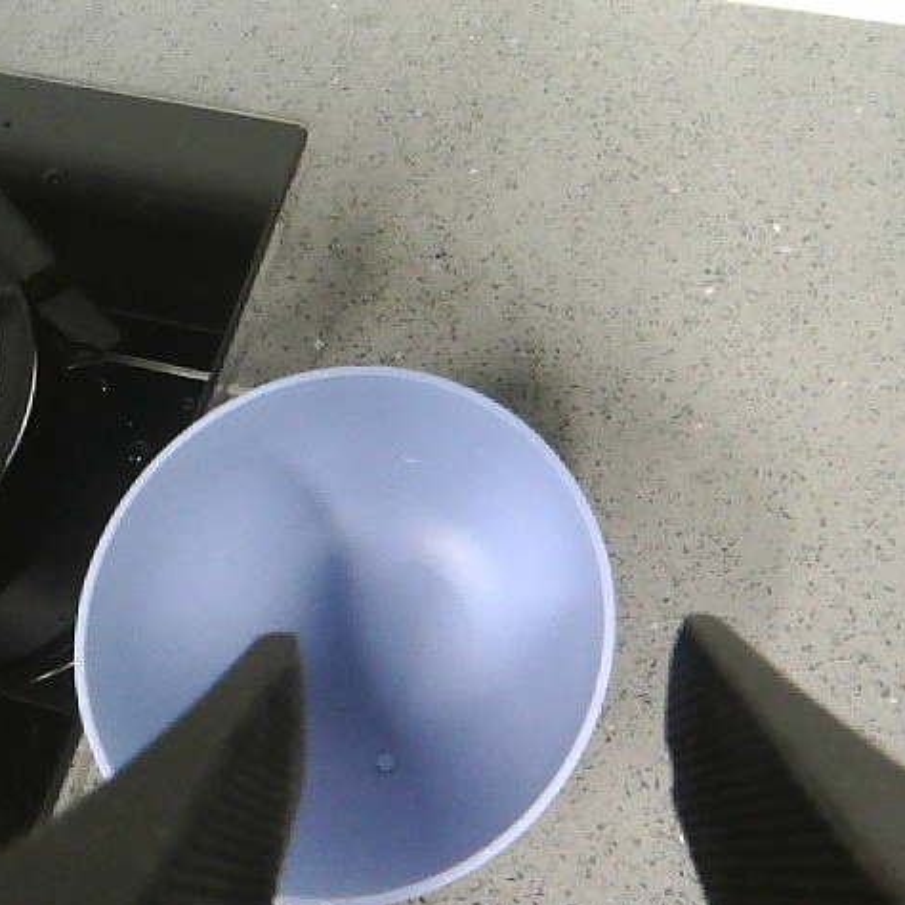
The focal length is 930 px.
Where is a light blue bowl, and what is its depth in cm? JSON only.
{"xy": [375, 514], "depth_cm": 32.6}
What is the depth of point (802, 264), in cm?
37.4
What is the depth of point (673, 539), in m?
0.335
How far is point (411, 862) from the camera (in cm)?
24.4
